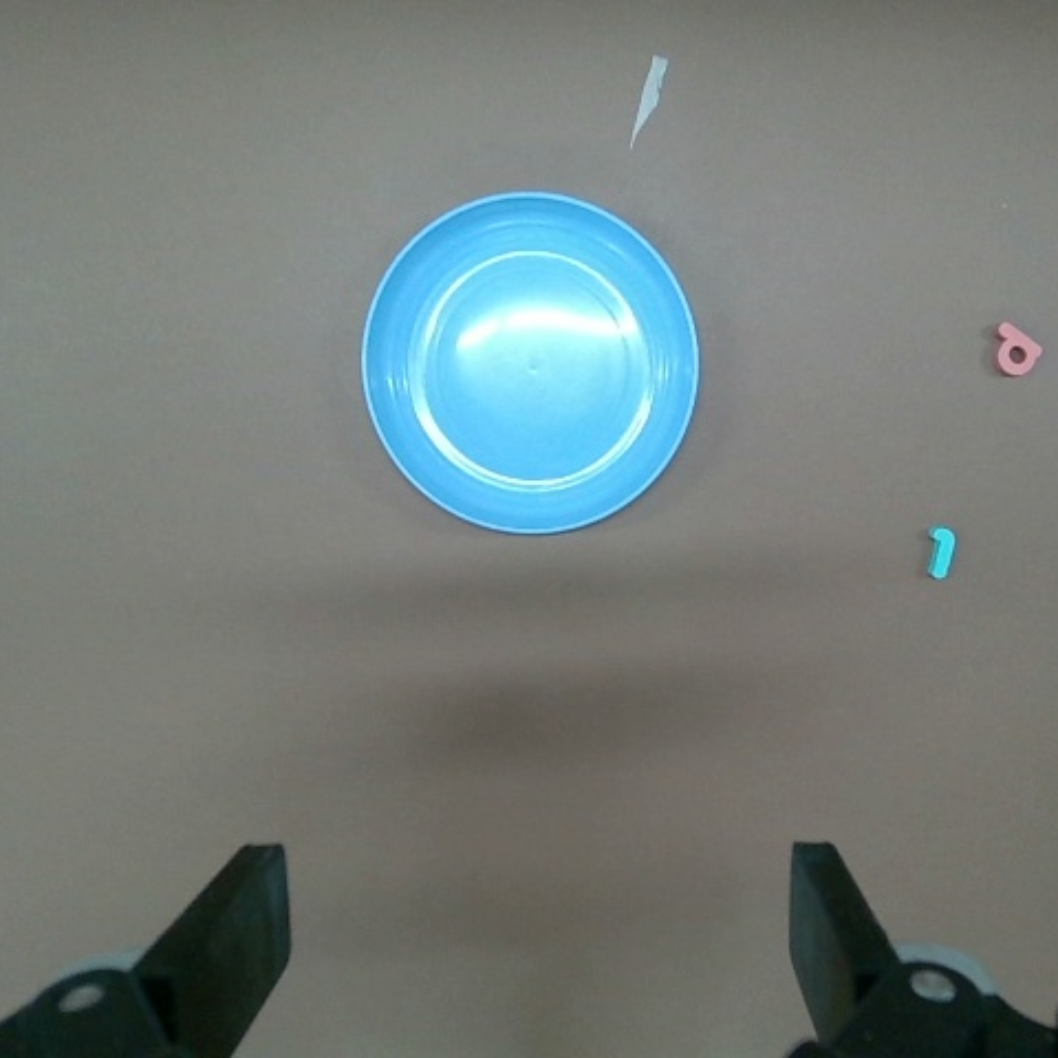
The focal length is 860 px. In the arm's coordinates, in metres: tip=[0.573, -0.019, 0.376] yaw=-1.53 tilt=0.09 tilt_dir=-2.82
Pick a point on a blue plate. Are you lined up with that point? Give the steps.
Blue plate: at (530, 362)
Where the gripper would land: (562, 535)
Offset right in the image ≈ -0.017 m
Offset up in the image ≈ 0.105 m
Image right, in the arm's axes = (cos(yaw), sin(yaw)) = (cos(-1.53), sin(-1.53)) = (0.041, -0.999)
Image up, in the arm's axes = (-sin(yaw), cos(yaw)) = (0.999, 0.041)
Move = offset right × image right + offset up × image up = -0.017 × (0.041, -0.999) + 0.105 × (0.999, 0.041) = (0.104, 0.021) m
New position = tip + move = (0.573, -0.019) + (0.104, 0.021) = (0.677, 0.002) m
Distance to move = √(0.104² + 0.021²) = 0.106 m
Lined up (within 0.02 m)? 0.106 ≥ 0.02, so no
